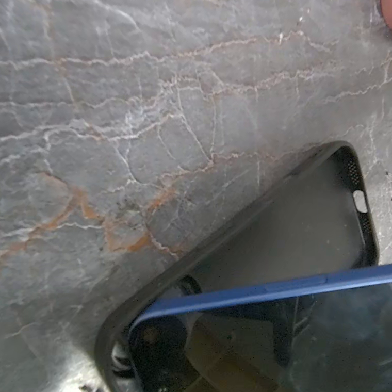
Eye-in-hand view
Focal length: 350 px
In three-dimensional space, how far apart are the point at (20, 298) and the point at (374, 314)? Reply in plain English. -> 102 mm or so.
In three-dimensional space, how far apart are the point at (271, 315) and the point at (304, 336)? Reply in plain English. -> 11 mm or so.
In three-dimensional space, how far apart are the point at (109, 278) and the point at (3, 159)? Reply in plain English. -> 46 mm or so.
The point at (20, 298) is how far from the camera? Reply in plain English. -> Estimated at 99 mm.
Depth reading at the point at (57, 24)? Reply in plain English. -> Looks like 103 mm.
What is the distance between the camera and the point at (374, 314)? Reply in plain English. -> Approximately 97 mm.
